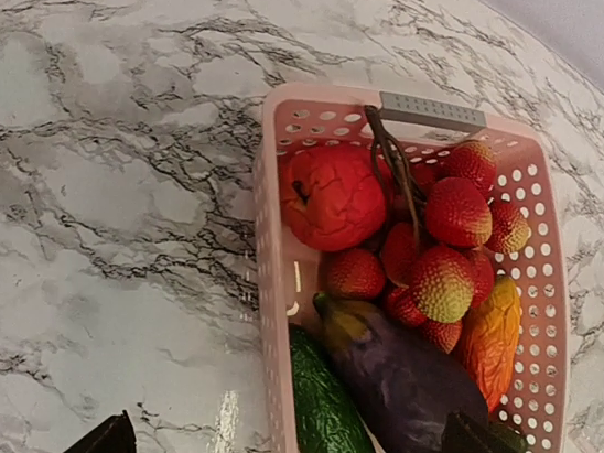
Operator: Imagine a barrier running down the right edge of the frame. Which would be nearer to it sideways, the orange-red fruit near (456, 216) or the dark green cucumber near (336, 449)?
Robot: The orange-red fruit.
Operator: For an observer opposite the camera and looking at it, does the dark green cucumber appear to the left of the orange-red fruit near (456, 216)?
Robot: No.
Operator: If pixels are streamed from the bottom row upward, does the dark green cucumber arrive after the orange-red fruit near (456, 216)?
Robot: No.
